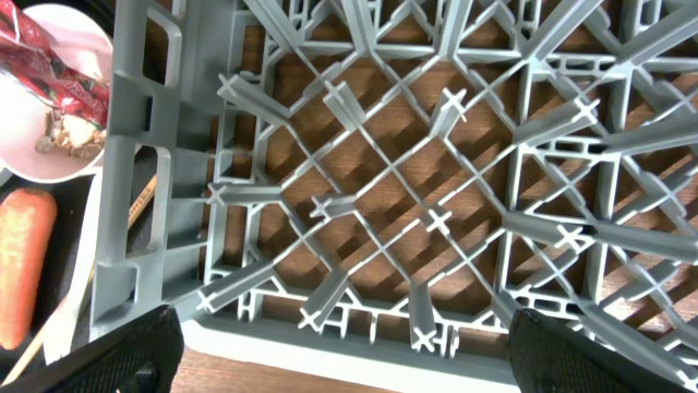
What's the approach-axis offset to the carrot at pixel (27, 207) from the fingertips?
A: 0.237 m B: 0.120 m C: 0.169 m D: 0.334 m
C

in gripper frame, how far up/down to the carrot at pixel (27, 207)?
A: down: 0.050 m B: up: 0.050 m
A

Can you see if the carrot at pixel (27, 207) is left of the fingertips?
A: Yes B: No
A

